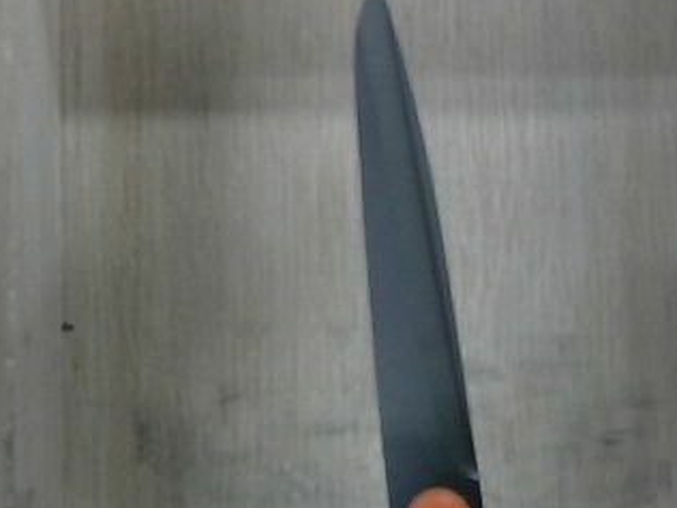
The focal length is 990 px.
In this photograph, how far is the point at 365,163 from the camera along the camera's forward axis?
157 mm

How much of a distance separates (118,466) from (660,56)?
0.148 m

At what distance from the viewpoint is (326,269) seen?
8.36 inches

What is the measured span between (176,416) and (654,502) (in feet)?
0.342

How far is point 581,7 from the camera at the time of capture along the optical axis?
223 mm

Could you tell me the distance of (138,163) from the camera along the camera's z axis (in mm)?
214

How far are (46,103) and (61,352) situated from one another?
0.165 feet

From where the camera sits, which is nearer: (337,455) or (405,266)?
(405,266)

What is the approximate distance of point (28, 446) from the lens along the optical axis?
0.580 feet

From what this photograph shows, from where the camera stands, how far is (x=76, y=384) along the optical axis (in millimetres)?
207

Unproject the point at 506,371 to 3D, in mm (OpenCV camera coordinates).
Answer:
(36, 25, 211)

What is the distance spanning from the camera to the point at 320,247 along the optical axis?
0.699 feet

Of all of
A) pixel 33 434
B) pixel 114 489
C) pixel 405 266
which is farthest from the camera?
pixel 114 489

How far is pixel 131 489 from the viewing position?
20.5 centimetres

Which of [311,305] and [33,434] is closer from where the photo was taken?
[33,434]

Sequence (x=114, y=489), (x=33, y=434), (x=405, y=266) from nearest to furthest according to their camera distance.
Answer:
1. (x=405, y=266)
2. (x=33, y=434)
3. (x=114, y=489)

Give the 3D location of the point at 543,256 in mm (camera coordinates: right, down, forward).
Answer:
(45, 0, 215)

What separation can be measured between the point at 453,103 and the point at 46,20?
8.6 cm

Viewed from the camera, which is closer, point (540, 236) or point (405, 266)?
point (405, 266)

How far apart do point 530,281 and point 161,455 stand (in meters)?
0.087

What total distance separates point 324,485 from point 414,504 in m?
0.063

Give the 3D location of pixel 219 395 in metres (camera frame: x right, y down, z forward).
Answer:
(-0.025, 0.030, 0.208)

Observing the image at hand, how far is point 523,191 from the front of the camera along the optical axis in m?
0.217
